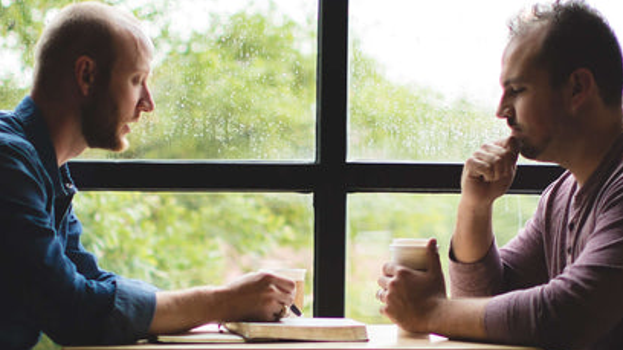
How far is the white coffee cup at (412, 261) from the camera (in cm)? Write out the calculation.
Opposite edges: (411, 237), (411, 335)
Actual span ≈ 17.6 cm
Span in the image = 335 - 237 = 98 px
Focal length ≈ 1200 px
Depth = focal length · actual span / span in the image = 1200 · 17.6 / 98 = 215.5 cm
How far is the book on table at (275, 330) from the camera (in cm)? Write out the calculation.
Opposite edges: (156, 337), (369, 337)
Actual span ≈ 34.4 cm
Span in the image = 369 - 156 = 213 px
Depth = focal length · actual span / span in the image = 1200 · 34.4 / 213 = 193.8 cm
